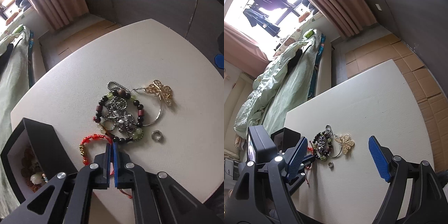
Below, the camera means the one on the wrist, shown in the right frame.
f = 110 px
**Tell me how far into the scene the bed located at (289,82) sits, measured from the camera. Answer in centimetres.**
Its depth is about 60.9 cm.

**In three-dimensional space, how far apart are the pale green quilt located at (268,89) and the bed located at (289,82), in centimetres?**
I get 24.5 cm.

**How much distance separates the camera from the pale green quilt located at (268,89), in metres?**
0.691 m or so.

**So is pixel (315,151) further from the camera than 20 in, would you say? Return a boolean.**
false

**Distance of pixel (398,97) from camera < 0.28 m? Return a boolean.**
true

